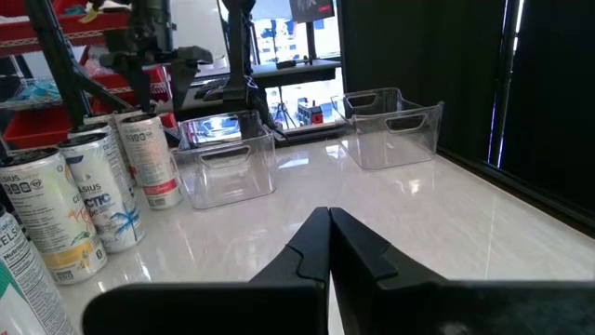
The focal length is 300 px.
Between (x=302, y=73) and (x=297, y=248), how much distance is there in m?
1.404

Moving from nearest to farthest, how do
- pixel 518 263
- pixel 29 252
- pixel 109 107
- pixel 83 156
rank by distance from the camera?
pixel 29 252, pixel 518 263, pixel 83 156, pixel 109 107

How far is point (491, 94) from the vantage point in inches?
19.88

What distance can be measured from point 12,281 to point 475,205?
0.508 metres

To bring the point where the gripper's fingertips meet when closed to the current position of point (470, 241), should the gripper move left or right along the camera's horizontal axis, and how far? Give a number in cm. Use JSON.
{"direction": "right", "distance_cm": 19.0}

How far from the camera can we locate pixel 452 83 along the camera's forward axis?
58.6 centimetres

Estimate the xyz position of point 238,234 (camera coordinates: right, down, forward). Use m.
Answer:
(-0.089, 0.093, 0.422)

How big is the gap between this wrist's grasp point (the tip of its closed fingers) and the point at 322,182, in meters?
0.435

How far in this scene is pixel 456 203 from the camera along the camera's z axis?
43.5 cm

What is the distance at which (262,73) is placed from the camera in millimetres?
1404

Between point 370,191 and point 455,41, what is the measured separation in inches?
13.12

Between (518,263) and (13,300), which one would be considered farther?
(518,263)

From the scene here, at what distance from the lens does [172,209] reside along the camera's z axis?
0.511 metres

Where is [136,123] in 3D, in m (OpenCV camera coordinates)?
(-0.260, -0.071, 0.472)

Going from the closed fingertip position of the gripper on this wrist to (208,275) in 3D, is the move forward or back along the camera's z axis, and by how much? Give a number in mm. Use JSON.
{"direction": "forward", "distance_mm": 242}

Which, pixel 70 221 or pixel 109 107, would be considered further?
pixel 109 107

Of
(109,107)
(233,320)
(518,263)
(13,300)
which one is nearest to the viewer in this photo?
(233,320)

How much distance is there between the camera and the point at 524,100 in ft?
1.558

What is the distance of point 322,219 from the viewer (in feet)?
0.310

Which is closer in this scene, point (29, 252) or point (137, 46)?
point (29, 252)

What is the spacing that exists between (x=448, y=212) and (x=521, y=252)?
0.323 ft

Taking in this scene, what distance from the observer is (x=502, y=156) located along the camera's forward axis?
1.713 feet

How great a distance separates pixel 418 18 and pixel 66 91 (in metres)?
0.768

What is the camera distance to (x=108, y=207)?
388 millimetres

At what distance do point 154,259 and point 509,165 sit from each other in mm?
582

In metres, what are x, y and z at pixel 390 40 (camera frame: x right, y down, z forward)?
(0.224, -0.322, 0.759)

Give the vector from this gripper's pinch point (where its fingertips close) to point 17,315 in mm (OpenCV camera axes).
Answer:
(-225, 92, 117)
